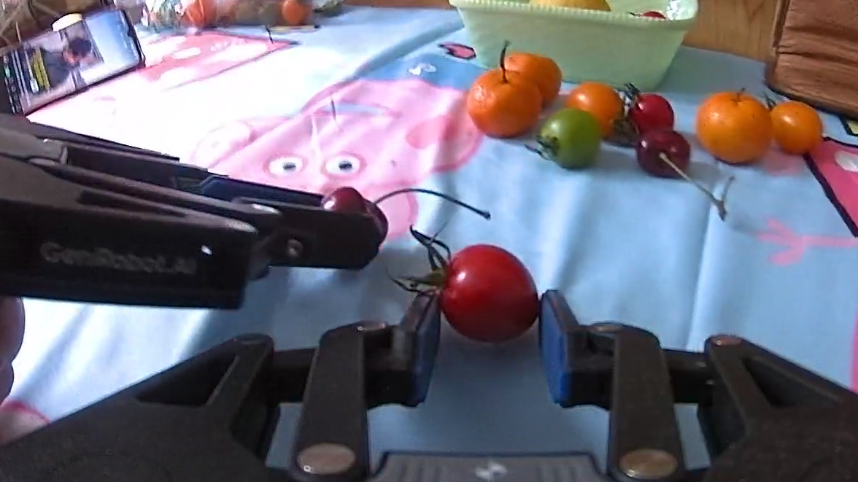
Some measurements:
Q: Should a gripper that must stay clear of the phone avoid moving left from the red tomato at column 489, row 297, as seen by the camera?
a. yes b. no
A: a. yes
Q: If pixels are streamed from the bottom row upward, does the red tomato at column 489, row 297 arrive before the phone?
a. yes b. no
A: a. yes
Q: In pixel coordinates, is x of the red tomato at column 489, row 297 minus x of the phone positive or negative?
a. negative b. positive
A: b. positive
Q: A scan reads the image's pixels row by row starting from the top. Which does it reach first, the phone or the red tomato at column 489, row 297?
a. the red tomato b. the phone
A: b. the phone
